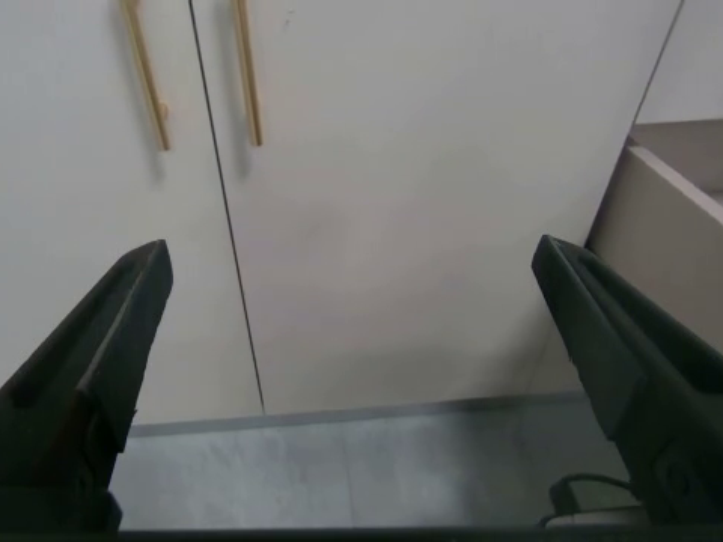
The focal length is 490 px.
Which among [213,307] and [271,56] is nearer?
[271,56]

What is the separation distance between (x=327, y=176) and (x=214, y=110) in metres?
0.12

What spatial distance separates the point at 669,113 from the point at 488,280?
243 millimetres

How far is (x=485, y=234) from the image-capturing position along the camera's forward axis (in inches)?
22.13

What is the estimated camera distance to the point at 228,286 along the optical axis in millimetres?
551

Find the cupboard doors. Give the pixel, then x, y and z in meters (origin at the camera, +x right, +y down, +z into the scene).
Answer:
[411,196], at (0.049, -0.076, 0.512)

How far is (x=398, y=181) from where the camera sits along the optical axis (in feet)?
1.63

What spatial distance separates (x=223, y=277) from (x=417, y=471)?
466 mm

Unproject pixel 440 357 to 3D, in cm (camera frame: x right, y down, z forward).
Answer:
(10.6, 11.9, 69.4)

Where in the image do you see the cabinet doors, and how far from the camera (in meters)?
[365,196], 0.502 meters

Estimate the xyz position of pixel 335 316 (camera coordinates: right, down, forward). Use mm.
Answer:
(-35, 57, 610)

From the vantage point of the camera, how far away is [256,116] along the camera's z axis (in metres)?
0.40

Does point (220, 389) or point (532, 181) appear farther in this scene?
point (220, 389)

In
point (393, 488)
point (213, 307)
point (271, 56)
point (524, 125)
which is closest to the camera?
point (271, 56)

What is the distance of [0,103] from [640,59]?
549mm

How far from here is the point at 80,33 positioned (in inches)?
14.14

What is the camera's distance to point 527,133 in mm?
487

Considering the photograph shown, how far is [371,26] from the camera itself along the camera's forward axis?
0.40 metres

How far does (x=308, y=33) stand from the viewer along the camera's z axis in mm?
392
